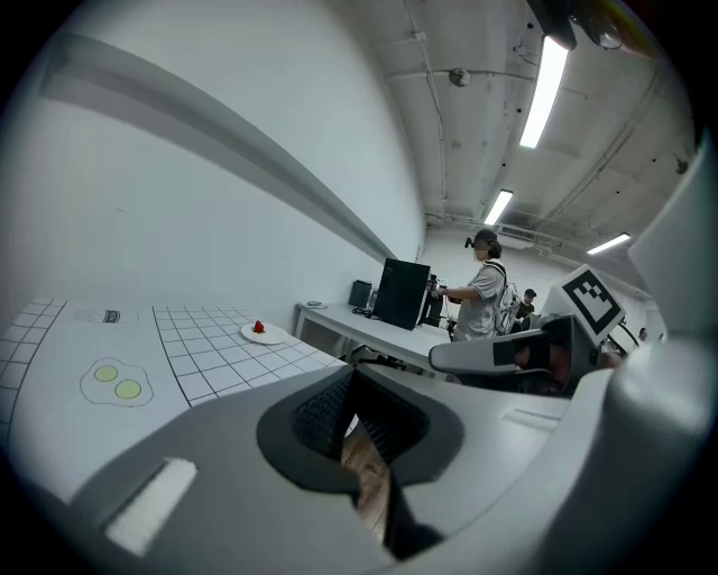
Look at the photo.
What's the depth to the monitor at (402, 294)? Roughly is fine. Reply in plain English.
In this image, the depth of the monitor at (402, 294) is roughly 117 centimetres.
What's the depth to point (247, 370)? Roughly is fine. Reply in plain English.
In this image, the depth of point (247, 370) is roughly 30 centimetres.
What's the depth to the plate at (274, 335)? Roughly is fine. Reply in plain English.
In this image, the depth of the plate at (274, 335) is roughly 51 centimetres.
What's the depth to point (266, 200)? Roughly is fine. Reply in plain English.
In this image, the depth of point (266, 200) is roughly 73 centimetres.
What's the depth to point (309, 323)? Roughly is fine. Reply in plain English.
In this image, the depth of point (309, 323) is roughly 119 centimetres.
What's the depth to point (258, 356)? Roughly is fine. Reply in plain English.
In this image, the depth of point (258, 356) is roughly 37 centimetres.
